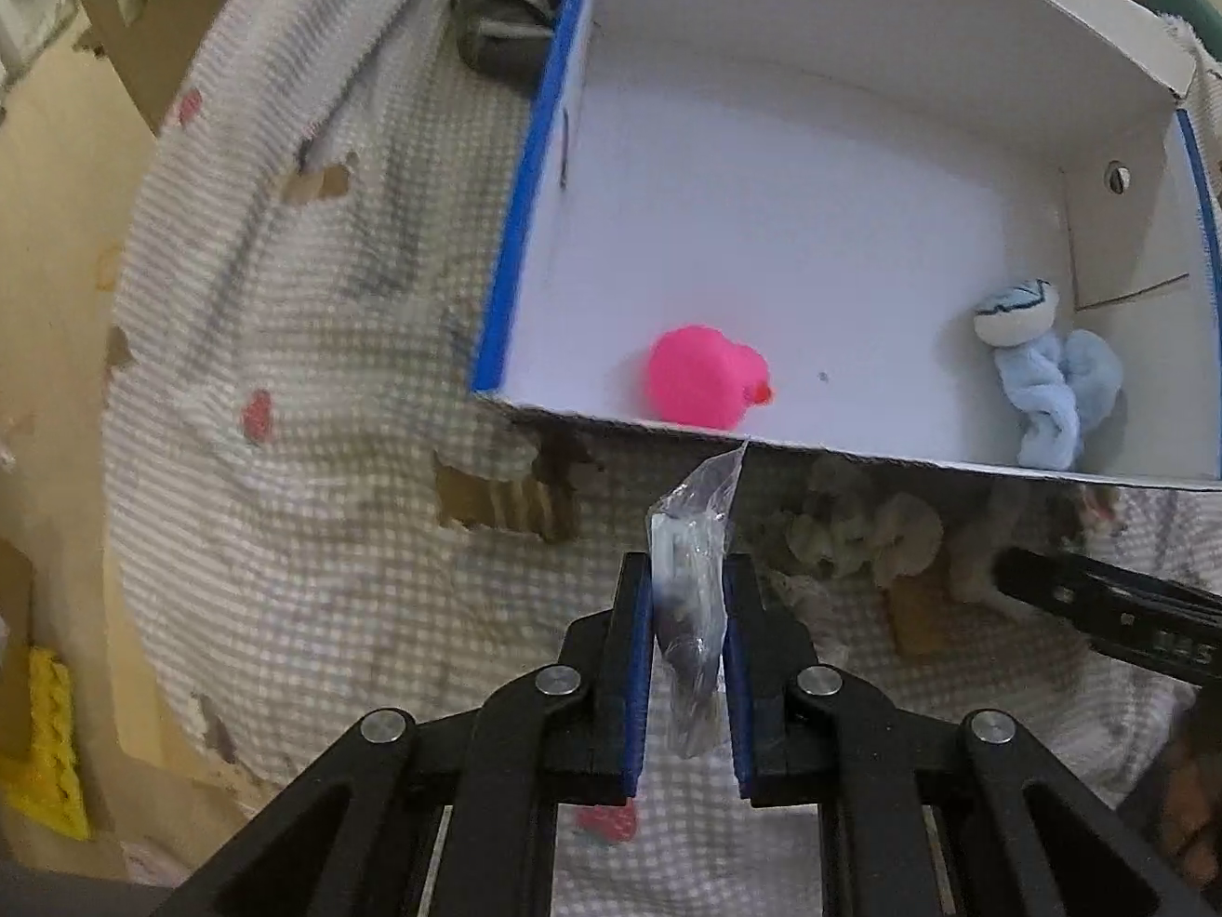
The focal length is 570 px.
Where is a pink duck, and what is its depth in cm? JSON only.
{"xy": [707, 392], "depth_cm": 22.2}
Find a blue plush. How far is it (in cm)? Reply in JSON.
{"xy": [1055, 382], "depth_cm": 26.0}
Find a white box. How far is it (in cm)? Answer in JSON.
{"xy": [544, 159], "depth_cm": 13.6}
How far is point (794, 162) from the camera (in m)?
0.276
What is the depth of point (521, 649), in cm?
18.7
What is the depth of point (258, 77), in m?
0.214
